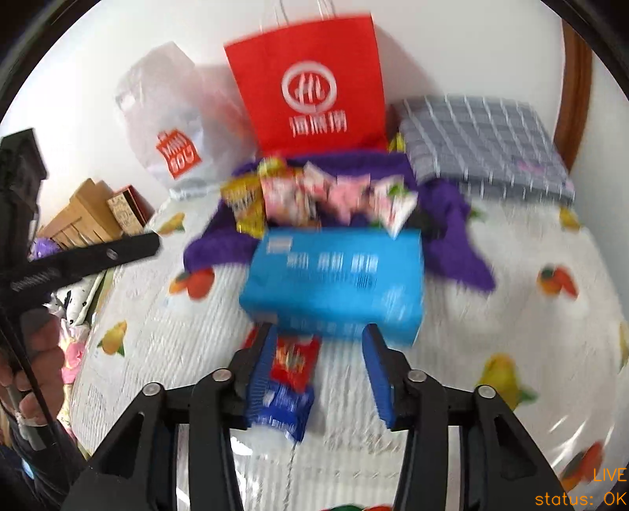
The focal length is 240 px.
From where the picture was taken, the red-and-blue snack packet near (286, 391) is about 18.4 cm away.
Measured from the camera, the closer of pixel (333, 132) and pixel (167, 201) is pixel (333, 132).
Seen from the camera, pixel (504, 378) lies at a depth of 15.8 cm.
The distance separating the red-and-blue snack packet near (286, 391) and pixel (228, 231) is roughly 24.0 cm.
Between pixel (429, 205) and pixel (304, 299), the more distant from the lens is pixel (429, 205).
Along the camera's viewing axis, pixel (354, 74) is 27.1 cm out.
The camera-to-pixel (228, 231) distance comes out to 33.2 cm.
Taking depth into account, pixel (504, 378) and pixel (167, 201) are 68.5 cm apart.
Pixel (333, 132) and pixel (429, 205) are 19.7 cm apart.
